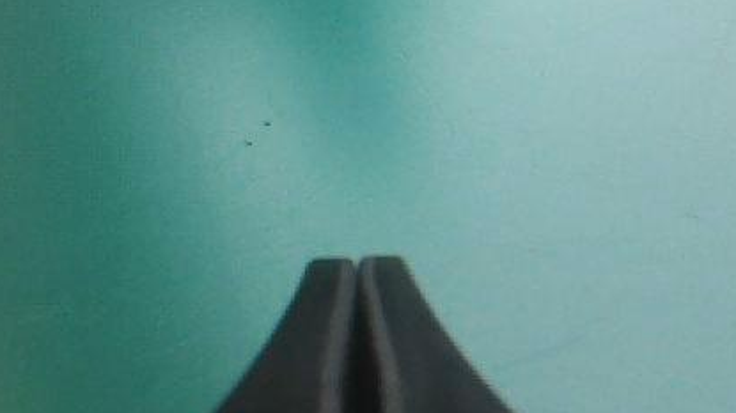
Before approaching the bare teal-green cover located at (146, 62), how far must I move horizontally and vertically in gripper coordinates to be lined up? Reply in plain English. It's 10 cm left and 7 cm down in the gripper's frame.
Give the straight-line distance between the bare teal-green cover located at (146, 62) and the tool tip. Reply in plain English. That's about 33 cm.
